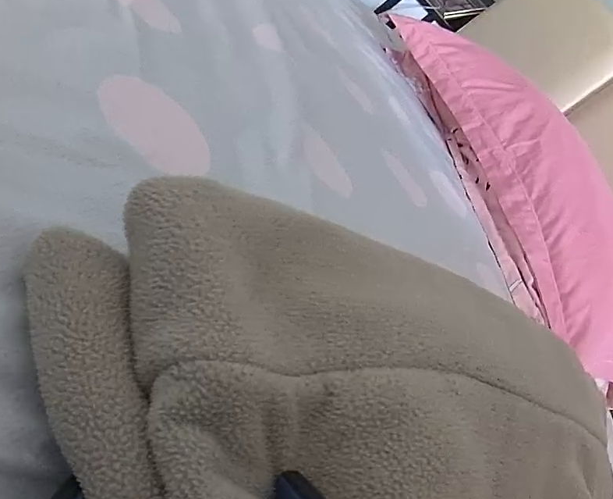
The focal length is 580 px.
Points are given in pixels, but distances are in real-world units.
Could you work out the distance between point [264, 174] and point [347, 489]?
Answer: roughly 235 mm
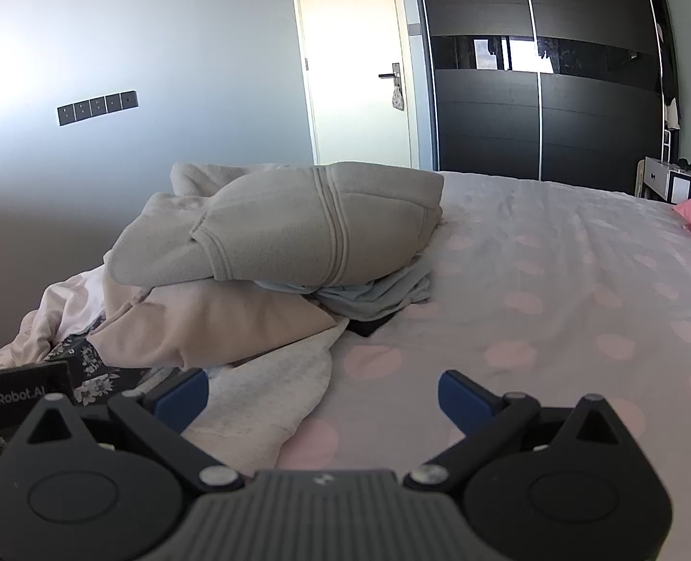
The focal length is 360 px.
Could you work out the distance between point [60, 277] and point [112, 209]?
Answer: roughly 394 mm
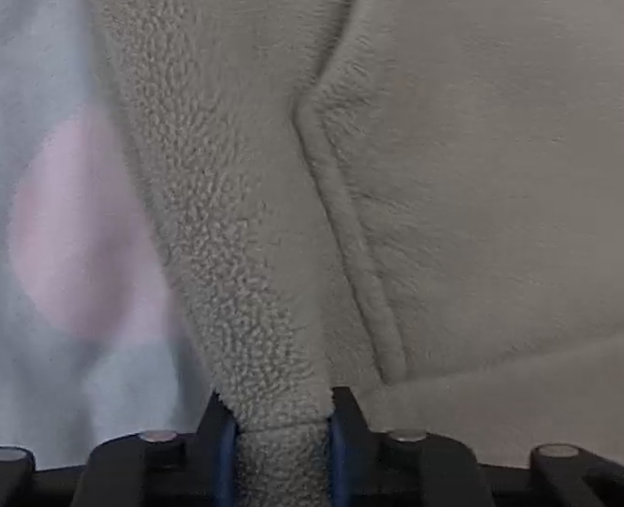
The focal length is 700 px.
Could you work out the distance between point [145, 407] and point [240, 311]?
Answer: roughly 57 mm
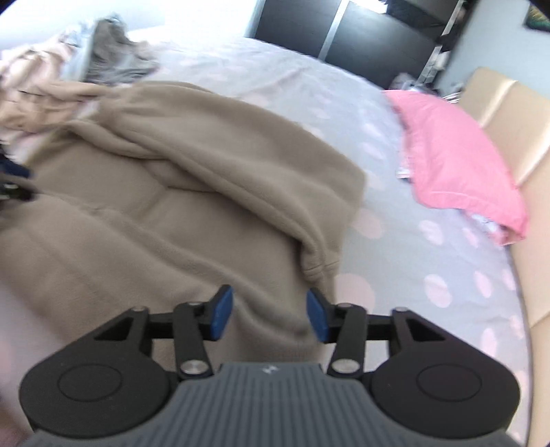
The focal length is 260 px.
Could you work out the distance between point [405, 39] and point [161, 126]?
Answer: roughly 2382 mm
